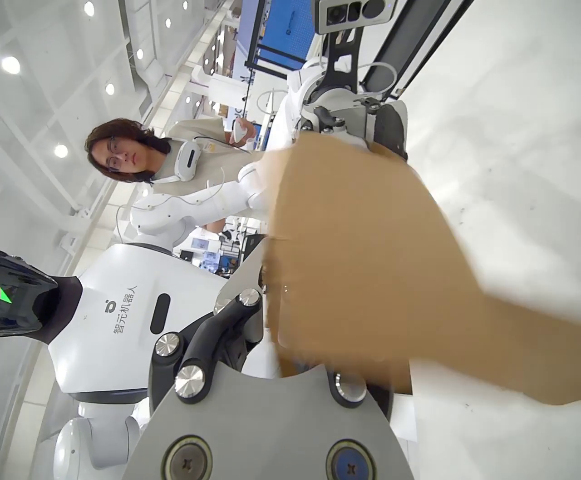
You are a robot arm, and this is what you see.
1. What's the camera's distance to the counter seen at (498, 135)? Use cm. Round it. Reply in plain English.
In this image, the depth of the counter seen at (498, 135) is roughly 28 cm.
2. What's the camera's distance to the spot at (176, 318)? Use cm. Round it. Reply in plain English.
In this image, the depth of the spot at (176, 318) is roughly 39 cm.
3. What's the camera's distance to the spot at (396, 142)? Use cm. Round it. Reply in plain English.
In this image, the depth of the spot at (396, 142) is roughly 19 cm.
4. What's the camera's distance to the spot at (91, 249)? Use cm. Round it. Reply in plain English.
In this image, the depth of the spot at (91, 249) is roughly 392 cm.
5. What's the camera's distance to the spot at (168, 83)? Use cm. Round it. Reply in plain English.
In this image, the depth of the spot at (168, 83) is roughly 489 cm.
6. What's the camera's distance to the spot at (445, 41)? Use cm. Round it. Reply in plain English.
In this image, the depth of the spot at (445, 41) is roughly 38 cm.
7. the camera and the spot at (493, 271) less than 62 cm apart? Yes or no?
Yes
